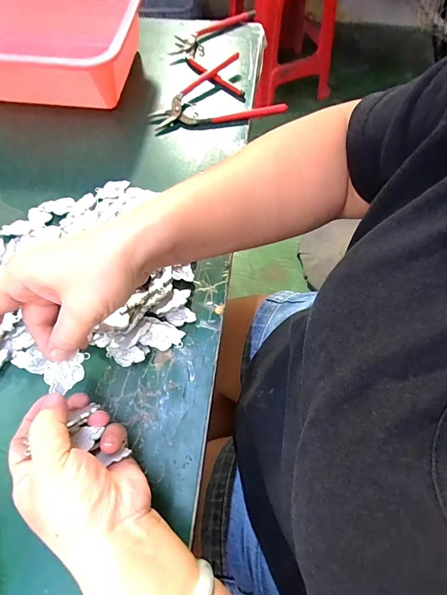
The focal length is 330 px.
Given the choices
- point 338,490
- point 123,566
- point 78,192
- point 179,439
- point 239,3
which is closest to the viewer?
point 338,490

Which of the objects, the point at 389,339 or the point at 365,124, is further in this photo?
the point at 365,124

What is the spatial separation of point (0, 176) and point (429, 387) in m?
0.469

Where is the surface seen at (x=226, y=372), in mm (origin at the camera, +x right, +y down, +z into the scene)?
(5, 122, 536)

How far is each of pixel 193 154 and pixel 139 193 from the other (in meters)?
0.088

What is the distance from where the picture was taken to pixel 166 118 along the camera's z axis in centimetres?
42.5

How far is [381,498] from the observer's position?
0.140 meters

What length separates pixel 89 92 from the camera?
439 mm

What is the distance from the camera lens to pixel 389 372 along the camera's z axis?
16.3cm

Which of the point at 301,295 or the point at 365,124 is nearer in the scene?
the point at 365,124

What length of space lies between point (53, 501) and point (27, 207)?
0.316m

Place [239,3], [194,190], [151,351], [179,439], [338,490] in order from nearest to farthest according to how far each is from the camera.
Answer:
[338,490] → [194,190] → [179,439] → [151,351] → [239,3]

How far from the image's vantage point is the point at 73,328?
224 millimetres

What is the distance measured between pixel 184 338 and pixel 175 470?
11.0 cm

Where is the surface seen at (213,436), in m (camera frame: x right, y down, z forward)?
(-0.014, 0.201, 0.472)

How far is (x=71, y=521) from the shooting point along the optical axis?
0.181 meters

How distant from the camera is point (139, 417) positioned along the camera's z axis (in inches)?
11.04

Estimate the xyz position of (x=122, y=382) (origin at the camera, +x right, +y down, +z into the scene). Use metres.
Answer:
(-0.090, 0.076, 0.296)

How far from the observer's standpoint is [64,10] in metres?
0.486

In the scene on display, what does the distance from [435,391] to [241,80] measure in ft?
1.506

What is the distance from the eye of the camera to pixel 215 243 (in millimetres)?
263

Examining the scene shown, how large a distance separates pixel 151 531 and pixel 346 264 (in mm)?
207

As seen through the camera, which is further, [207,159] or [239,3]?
[239,3]
